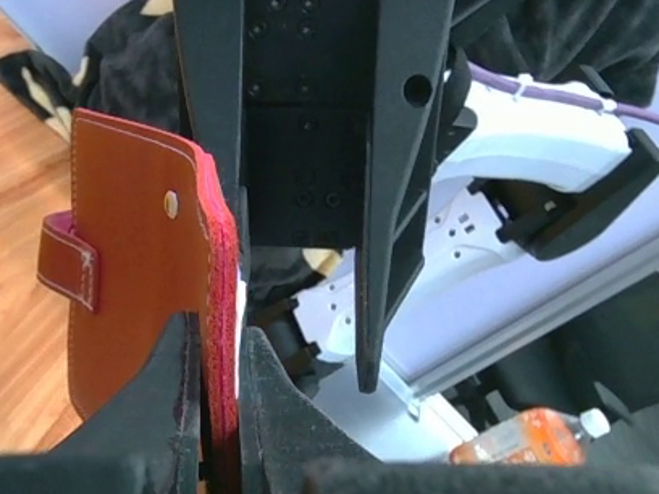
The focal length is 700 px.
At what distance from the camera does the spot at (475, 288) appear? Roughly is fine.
Approximately 95 cm

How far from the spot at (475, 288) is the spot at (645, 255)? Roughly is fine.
Approximately 20 cm

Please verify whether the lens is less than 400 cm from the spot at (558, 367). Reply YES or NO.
YES

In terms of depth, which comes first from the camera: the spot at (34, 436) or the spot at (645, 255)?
The spot at (34, 436)

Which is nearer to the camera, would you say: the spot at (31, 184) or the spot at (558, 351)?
The spot at (31, 184)

